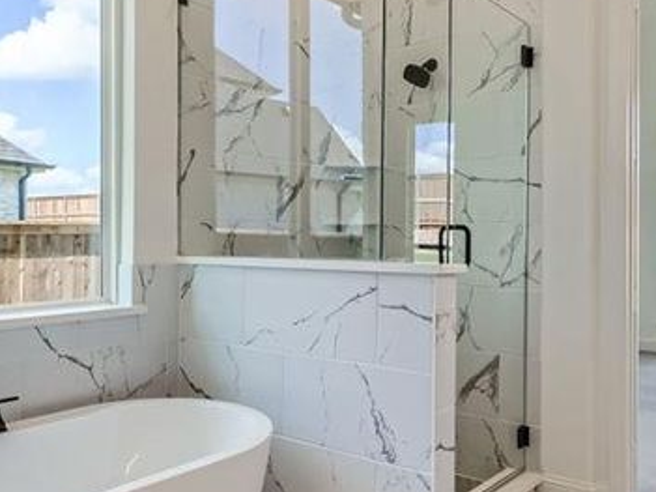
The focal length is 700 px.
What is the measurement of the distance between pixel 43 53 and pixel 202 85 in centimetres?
61

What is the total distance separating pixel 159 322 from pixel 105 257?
319 millimetres

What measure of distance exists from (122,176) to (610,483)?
2269mm

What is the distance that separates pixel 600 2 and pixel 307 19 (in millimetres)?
1227

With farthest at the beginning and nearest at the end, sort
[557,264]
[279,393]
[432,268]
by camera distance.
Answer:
[557,264] > [279,393] > [432,268]

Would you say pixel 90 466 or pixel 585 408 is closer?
pixel 90 466

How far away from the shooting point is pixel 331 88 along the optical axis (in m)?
3.09

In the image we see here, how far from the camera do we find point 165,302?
2704 mm

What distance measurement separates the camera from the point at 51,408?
7.75 ft

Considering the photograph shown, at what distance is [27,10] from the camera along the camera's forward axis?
2.44 m

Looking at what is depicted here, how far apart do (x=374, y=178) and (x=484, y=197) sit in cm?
50

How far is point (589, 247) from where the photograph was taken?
2.83 metres

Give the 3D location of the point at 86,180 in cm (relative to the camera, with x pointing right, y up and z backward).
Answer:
(-89, 24, -260)

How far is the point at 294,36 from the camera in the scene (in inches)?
121

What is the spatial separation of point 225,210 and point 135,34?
0.77 m

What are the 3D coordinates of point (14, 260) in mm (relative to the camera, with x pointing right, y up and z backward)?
(-1075, -50, -2409)

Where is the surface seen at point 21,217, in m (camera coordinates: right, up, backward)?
(-1.06, 0.10, -2.43)

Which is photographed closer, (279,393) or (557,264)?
(279,393)

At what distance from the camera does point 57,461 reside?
2.17 metres

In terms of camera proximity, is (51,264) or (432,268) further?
(51,264)

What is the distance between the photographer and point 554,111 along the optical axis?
2916 mm

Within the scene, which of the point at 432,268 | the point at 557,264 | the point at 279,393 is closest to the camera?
the point at 432,268

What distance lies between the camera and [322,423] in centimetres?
232
